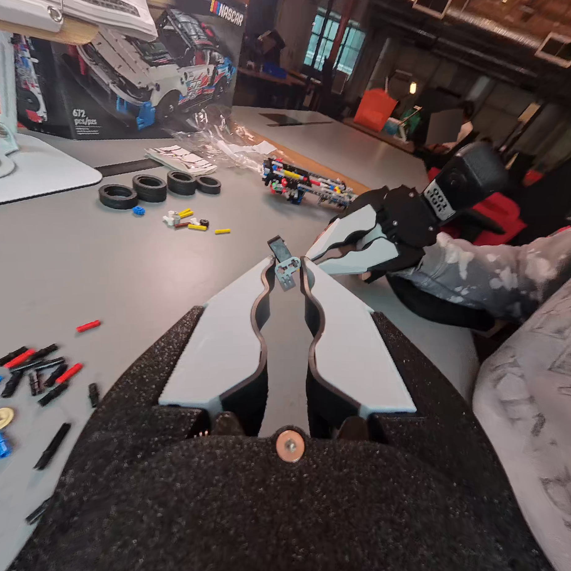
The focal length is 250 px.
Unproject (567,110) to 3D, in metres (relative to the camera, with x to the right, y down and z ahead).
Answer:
(4.776, -2.970, 4.173)

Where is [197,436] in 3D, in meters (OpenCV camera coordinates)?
(-0.021, 0.037, 0.061)

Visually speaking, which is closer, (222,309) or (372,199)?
(222,309)

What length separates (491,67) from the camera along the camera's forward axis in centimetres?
442.9

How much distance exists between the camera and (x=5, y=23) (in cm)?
23.7

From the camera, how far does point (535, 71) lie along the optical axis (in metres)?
4.21

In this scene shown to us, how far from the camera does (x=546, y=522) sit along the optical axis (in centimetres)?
16.8

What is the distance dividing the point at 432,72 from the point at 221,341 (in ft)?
22.32

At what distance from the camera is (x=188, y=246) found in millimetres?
313

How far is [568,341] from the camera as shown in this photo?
8.63 inches

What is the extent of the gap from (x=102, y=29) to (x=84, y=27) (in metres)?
0.11

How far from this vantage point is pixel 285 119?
3.338 ft

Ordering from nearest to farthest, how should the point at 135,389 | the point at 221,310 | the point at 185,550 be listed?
the point at 185,550
the point at 135,389
the point at 221,310

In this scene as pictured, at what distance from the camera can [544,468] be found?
18.5 centimetres

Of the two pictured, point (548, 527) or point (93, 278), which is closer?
point (548, 527)

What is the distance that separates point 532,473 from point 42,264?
1.462ft

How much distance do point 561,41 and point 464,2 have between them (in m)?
1.70

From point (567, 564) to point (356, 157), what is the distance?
3.263 ft

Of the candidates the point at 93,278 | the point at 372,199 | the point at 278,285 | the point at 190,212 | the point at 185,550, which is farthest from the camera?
the point at 190,212

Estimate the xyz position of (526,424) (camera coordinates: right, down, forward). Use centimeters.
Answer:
(20.6, 11.9, 21.2)

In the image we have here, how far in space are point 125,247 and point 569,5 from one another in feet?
23.91

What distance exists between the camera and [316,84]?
3889mm

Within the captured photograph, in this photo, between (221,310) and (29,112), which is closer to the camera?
(221,310)
